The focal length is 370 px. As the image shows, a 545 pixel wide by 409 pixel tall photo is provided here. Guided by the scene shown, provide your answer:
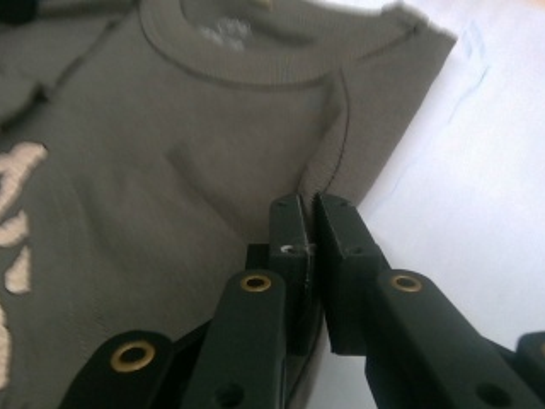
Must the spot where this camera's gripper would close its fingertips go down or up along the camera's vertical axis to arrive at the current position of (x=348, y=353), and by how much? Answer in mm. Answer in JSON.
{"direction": "down", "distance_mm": 24}

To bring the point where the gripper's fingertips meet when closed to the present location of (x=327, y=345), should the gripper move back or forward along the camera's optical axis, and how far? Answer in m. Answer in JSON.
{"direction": "back", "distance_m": 0.026}

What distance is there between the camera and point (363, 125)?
0.119m

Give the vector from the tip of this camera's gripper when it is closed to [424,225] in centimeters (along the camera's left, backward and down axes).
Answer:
(-3.9, -0.5, 0.0)

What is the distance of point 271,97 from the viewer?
0.454 feet

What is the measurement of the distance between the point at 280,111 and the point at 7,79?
127mm

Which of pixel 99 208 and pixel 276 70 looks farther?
pixel 276 70

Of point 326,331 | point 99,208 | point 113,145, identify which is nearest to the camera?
point 326,331

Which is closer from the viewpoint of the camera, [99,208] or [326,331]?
[326,331]

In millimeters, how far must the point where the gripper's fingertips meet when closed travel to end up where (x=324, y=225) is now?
24

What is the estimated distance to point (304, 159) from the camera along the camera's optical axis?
0.377 ft

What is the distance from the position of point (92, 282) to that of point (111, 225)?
0.017 metres

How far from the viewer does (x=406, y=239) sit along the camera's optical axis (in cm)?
11.6

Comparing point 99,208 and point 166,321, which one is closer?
point 166,321

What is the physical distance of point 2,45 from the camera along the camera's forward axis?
178 mm

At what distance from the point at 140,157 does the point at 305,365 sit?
85 mm

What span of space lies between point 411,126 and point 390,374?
0.092 m

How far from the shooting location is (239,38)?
0.542ft

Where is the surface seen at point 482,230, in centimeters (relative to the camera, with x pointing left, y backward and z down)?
(-6.6, -11.5, 0.8)

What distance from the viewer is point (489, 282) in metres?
0.108

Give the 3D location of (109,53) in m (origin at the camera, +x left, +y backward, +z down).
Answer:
(0.074, -0.168, -0.069)

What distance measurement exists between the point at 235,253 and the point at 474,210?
0.079 m

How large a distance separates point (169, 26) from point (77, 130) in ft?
0.227

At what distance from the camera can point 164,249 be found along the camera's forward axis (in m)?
0.099

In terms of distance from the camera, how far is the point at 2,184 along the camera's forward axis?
0.407ft

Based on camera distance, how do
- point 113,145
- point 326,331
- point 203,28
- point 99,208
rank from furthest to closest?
point 203,28
point 113,145
point 99,208
point 326,331

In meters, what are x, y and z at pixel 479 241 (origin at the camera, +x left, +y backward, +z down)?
(-0.064, -0.114, 0.011)
